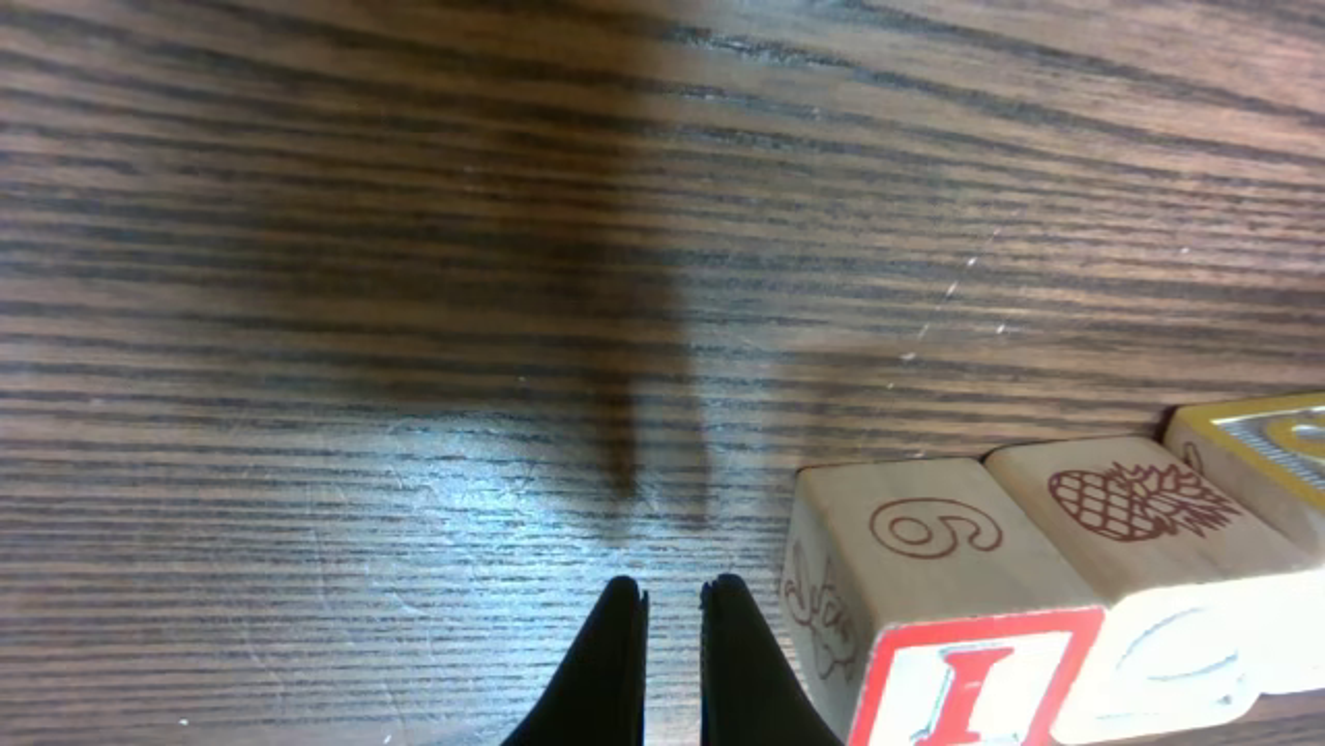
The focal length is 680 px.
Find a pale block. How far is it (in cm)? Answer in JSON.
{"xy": [940, 610], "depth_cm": 7.9}
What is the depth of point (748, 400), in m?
0.095
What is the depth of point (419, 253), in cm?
7.9
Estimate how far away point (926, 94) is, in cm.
7.8
